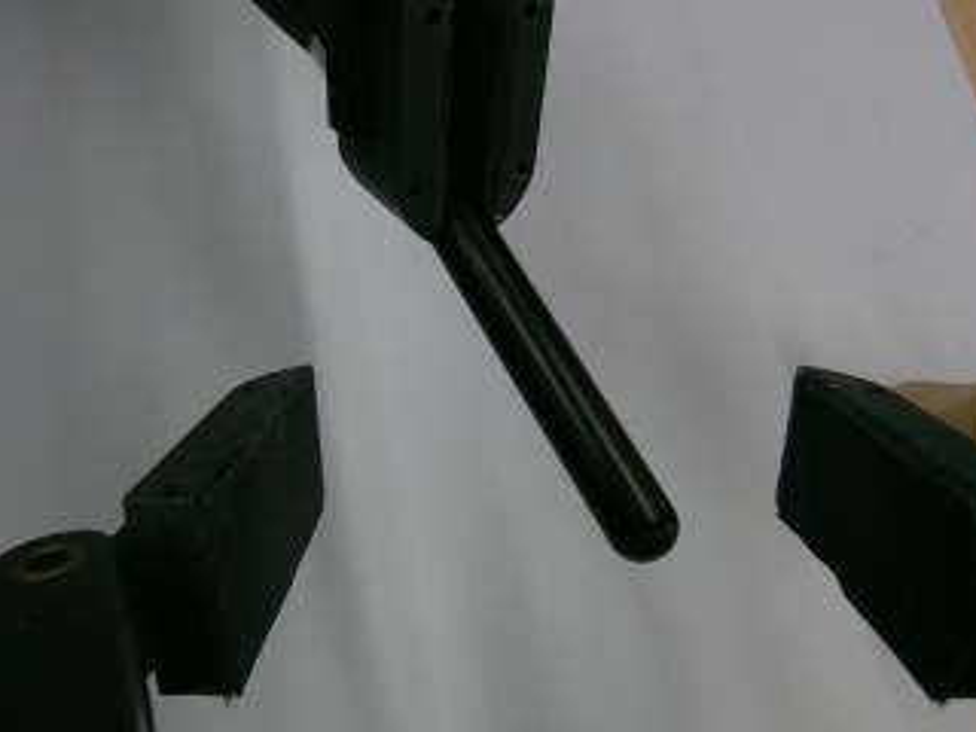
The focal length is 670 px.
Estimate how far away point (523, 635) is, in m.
0.21
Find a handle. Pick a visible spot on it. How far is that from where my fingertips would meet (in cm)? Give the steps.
Where the fingertips would meet: at (545, 404), depth ≈ 11.2 cm
Handle: at (596, 449), depth ≈ 10.8 cm
Ahead = object depth − fingertip depth = 10.8 − 11.2 = -0.4 cm
Right of the fingertips ≈ 0.8 cm
Down from the fingertips ≈ 0.7 cm
Straight-line distance = √(ahead² + right² + down²) = √((-0.4)² + 0.8² + 0.7²) = 1.1 cm
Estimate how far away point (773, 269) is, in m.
0.29
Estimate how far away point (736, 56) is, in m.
0.33
